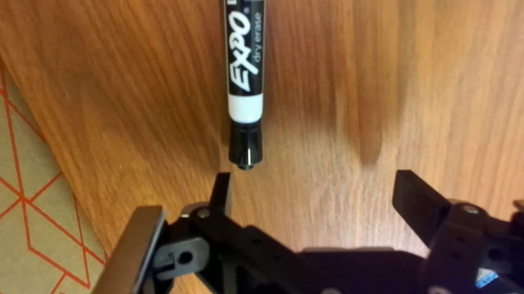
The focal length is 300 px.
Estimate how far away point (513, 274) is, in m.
0.106
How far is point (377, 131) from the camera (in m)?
0.169
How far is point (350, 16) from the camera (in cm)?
14.3
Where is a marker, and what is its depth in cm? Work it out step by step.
Position in the image: (242, 105)
Endpoints: (227, 85), (263, 85)
Apparent span = 263 - 227 = 36 px
Physical span ≈ 1.7 cm
Depth = focal length × physical span / apparent span = 300 × 1.7 / 36 = 14.2 cm
